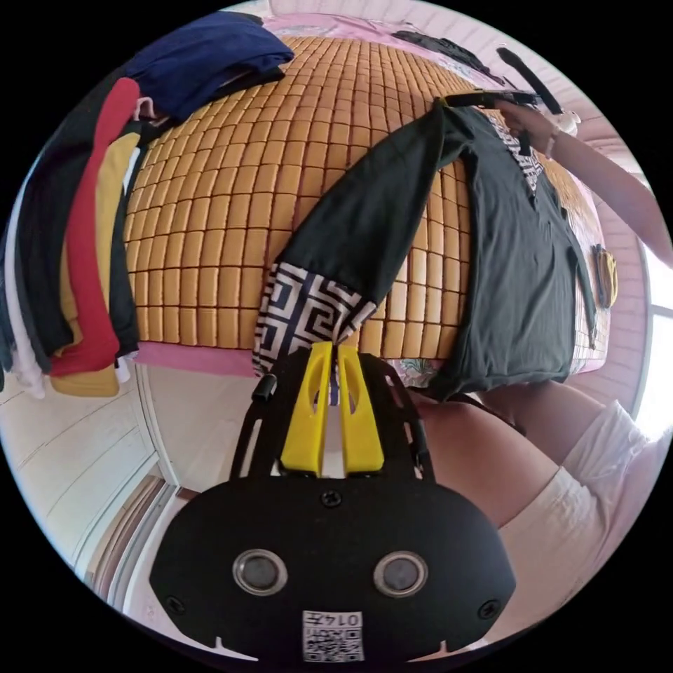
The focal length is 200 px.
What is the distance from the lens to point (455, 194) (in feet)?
0.655

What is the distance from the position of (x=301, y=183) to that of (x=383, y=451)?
24.9 centimetres

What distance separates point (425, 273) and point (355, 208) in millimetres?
109

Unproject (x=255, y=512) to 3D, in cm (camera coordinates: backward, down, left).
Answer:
(-4.0, 4.7, 2.3)

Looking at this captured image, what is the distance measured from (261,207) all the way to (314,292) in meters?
0.114

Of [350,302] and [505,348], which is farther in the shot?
[505,348]

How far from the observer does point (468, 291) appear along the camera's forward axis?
0.221m

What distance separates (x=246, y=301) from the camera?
0.618 feet

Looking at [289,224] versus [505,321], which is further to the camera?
[505,321]

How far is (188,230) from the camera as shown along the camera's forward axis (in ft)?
0.539

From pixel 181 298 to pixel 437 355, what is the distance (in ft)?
1.033

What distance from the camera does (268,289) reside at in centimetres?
18.5

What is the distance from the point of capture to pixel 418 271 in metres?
0.208

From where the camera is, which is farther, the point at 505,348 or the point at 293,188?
the point at 505,348

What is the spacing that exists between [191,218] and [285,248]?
128 mm

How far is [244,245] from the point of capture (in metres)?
0.179

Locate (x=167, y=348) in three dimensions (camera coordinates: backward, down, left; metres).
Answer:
(-0.185, 0.007, 0.207)

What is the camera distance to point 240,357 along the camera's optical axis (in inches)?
7.83

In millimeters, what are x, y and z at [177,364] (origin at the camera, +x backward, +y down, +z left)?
(-190, 26, 195)

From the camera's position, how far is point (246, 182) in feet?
0.540

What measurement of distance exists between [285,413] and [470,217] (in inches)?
12.63
